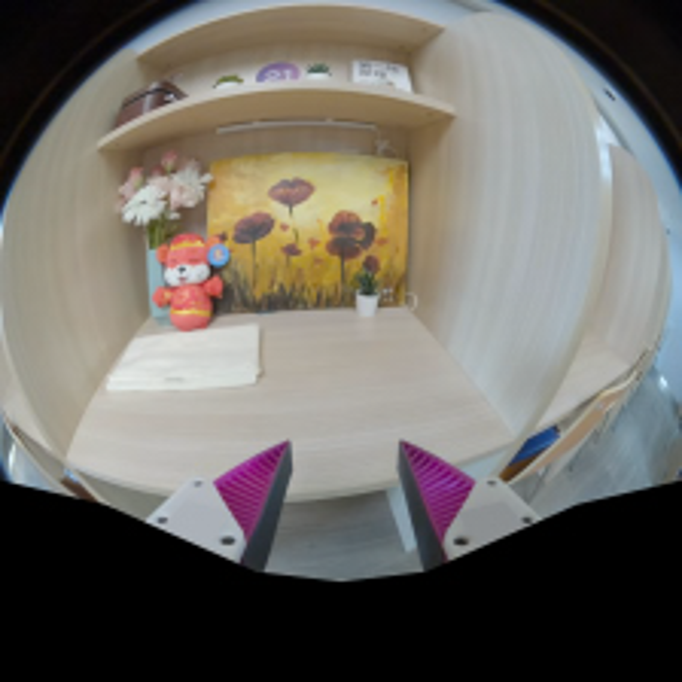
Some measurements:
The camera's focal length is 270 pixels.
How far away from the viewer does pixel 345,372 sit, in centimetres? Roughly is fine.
47 cm
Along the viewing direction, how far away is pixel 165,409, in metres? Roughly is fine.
0.35 m
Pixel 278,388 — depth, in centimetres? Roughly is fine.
42 cm
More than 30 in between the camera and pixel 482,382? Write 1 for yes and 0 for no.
0
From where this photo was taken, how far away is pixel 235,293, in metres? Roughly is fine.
0.61 m
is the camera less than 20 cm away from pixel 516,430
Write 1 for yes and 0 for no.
0
